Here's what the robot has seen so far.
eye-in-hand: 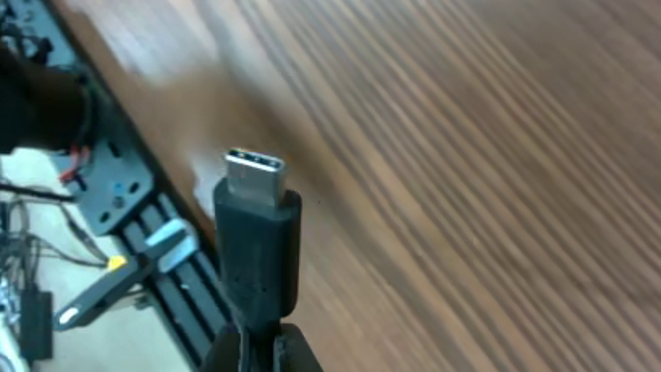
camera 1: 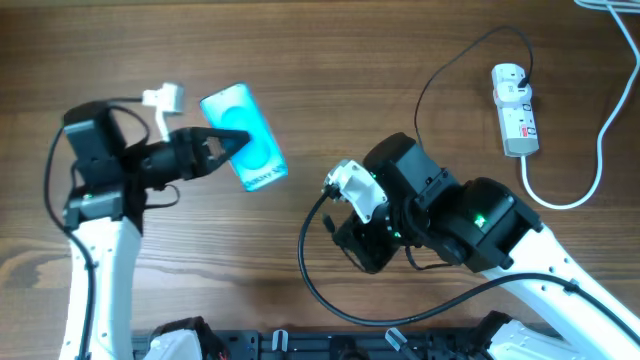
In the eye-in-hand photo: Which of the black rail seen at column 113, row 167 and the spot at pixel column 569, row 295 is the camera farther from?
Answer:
black rail seen at column 113, row 167
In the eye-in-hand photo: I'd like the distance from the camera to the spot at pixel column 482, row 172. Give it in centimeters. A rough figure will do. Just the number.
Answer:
31
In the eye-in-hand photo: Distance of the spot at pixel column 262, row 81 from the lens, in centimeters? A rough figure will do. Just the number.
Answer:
36
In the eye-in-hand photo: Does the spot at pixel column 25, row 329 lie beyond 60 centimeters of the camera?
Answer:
yes
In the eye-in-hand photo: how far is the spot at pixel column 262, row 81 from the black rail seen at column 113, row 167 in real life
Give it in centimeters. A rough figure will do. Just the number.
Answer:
12
